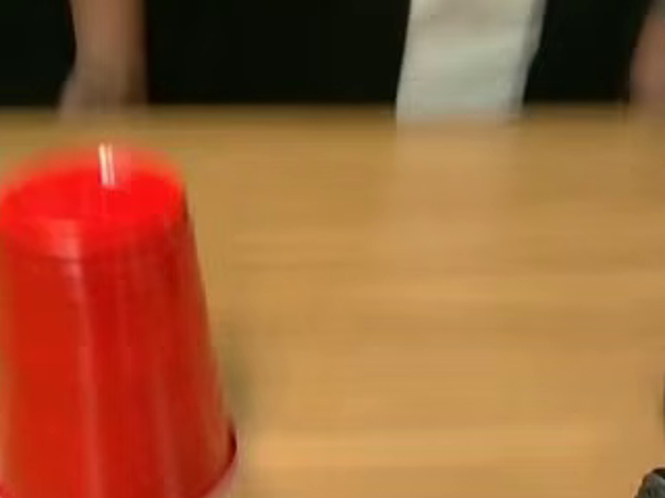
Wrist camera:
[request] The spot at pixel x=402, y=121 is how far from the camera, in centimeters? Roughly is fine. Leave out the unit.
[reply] 62
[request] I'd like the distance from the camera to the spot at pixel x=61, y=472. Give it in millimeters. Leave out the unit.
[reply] 259
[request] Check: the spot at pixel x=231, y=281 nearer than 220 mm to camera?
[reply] No
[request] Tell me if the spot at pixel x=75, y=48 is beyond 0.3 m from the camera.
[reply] Yes
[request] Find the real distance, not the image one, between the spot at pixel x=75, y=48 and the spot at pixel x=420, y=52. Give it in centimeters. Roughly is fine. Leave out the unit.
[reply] 28
